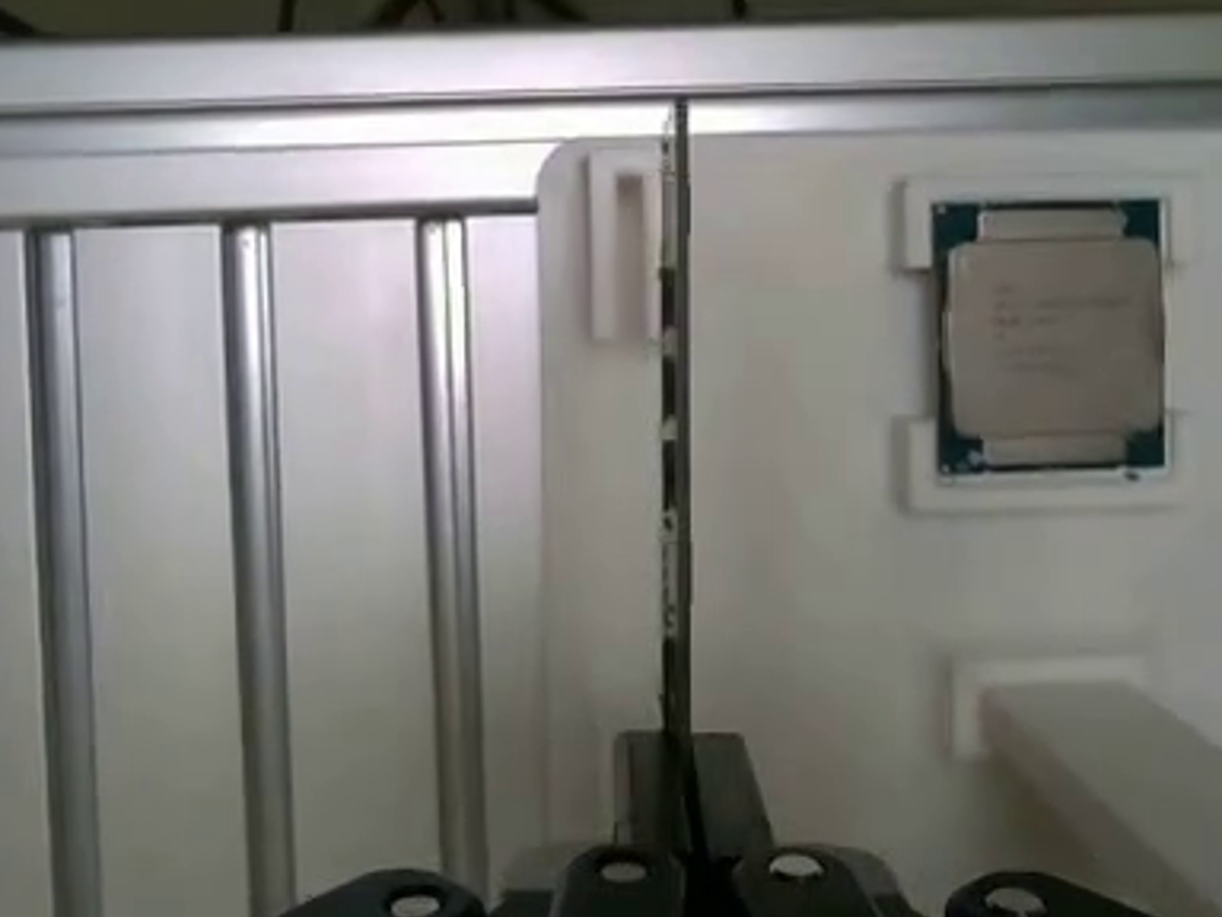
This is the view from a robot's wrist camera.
### Say the depth of the processor chip. Answer in inches. A rough figure will do. Reply in plain English.
From the viewpoint of this photo, the processor chip is 9 inches away.

### Can the hand, opened 0.7 inches, get around the processor chip?
no

